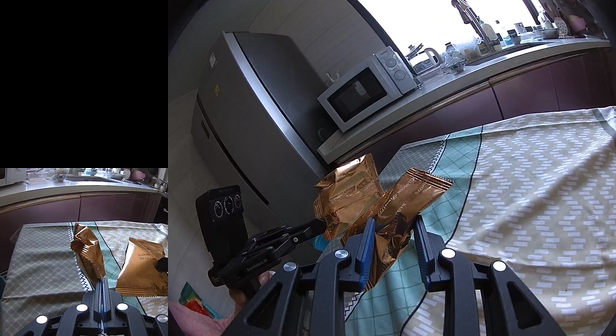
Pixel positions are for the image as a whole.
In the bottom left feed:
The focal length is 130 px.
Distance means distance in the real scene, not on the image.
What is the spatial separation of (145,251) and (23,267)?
245 millimetres

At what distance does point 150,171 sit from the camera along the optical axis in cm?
168.1

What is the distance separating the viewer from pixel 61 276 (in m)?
0.258

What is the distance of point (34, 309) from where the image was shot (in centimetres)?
19.2

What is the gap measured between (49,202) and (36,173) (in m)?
0.473

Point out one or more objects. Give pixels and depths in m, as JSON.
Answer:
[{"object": "kitchen counter", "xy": [49, 189], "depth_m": 0.534}, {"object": "patterned tablecloth", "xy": [49, 260], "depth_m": 0.288}]

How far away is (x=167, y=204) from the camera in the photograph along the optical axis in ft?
4.715

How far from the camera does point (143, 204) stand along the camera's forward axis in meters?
1.363

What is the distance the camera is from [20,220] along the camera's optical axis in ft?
1.698

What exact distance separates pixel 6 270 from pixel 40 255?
1.411 ft

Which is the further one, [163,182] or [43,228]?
[163,182]

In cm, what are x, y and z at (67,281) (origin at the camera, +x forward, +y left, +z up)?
(24.9, 3.2, -5.8)

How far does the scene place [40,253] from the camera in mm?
301

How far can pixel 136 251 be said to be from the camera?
19.2 cm

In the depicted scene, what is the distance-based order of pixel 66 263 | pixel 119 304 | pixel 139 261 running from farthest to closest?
pixel 66 263
pixel 139 261
pixel 119 304

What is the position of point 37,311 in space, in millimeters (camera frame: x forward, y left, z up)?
(189, 80, -99)

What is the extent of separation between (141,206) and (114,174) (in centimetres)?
51.1
